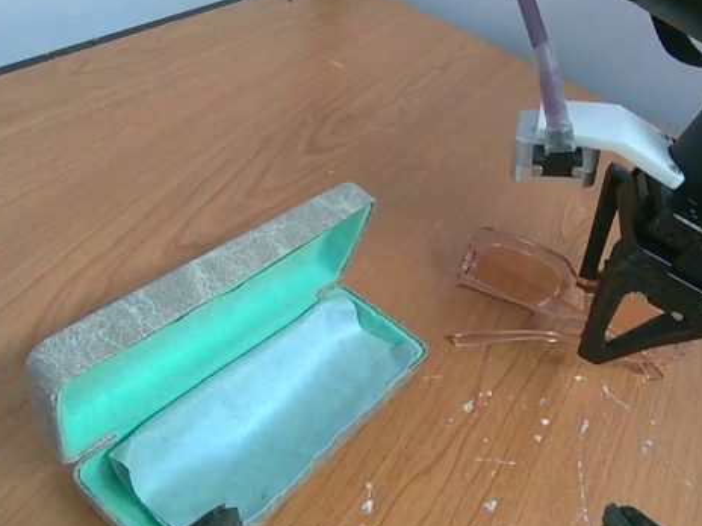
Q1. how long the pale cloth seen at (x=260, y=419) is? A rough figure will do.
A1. 0.14 m

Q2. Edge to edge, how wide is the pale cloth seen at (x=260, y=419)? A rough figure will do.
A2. 0.06 m

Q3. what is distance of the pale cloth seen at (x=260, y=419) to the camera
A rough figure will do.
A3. 0.27 m

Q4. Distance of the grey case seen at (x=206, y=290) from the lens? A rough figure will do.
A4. 0.21 m

